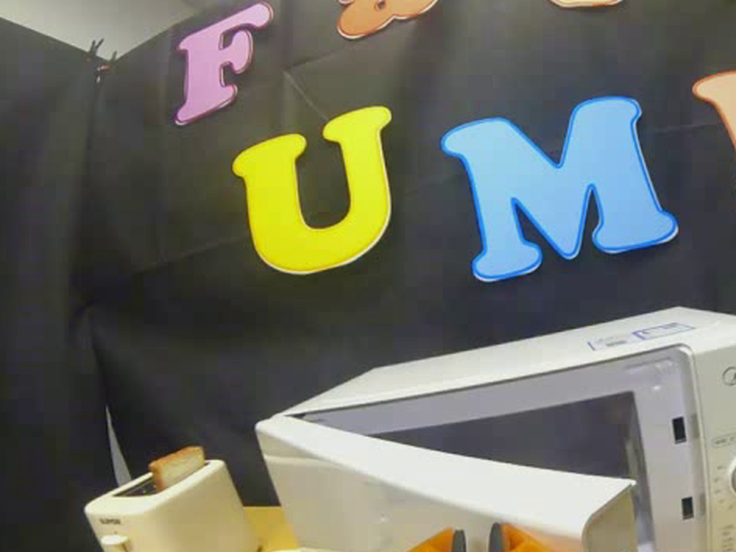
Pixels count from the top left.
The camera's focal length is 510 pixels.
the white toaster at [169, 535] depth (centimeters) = 46.6
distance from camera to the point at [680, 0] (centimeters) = 71.7
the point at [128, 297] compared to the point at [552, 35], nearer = point at [552, 35]
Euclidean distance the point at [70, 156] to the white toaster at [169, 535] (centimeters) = 104.5
